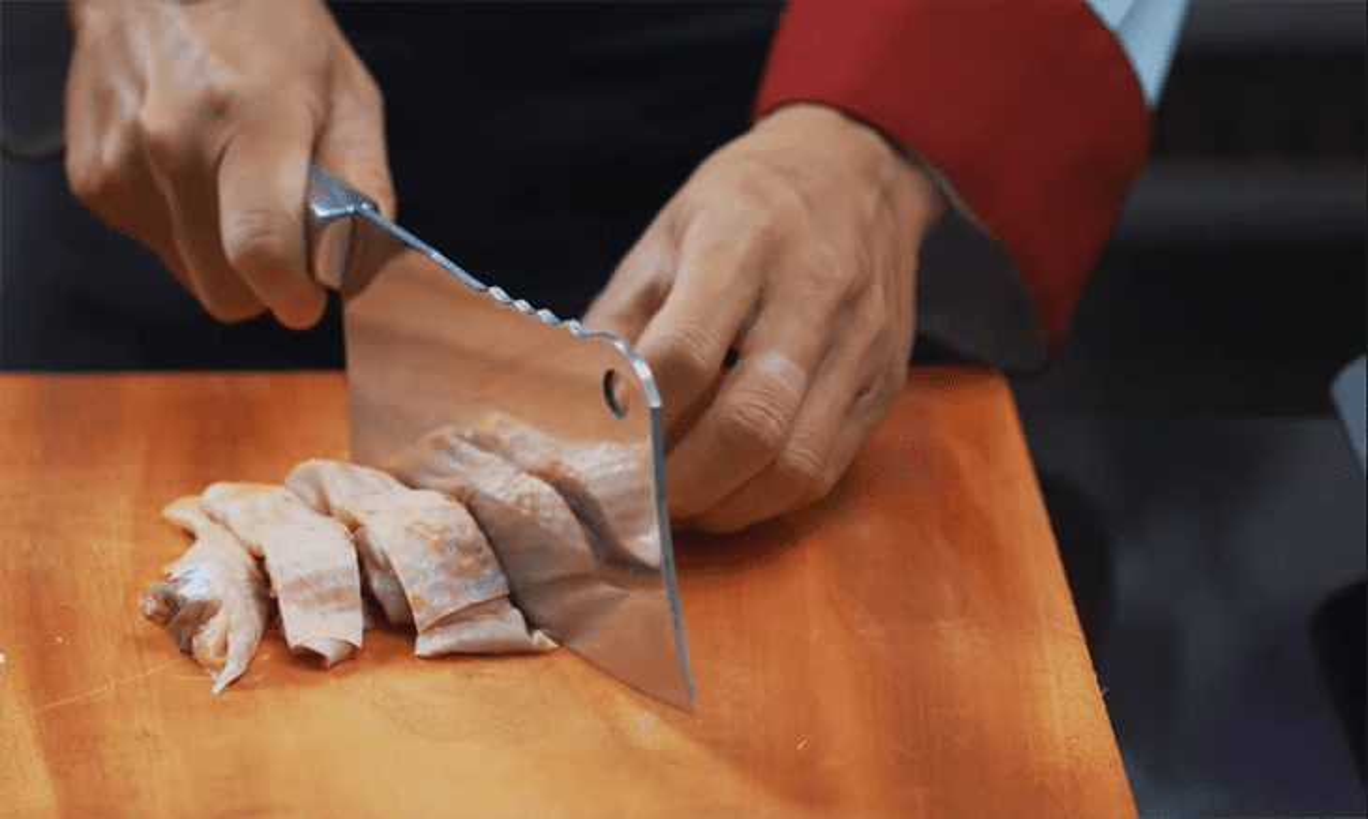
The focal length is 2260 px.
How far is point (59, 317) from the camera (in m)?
0.963
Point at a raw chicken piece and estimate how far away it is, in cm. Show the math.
Pixel: (420, 559)
Opposite edges: (306, 461), (544, 649)
Span in pixels = √((544 − 306)² + (649 − 461)²) = 303 px
Real span ≈ 9.4 cm
Distance = focal length × real span ÷ span in pixels = 2260 × 9.4 ÷ 303 = 70.1 cm
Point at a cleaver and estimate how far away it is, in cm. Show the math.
Pixel: (521, 381)
Opposite edges: (312, 167), (690, 711)
Span in pixels = √((690 − 312)² + (711 − 167)²) = 662 px
Real span ≈ 20.5 cm
Distance = focal length × real span ÷ span in pixels = 2260 × 20.5 ÷ 662 = 70.0 cm
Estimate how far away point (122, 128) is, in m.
0.803
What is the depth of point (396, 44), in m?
0.941
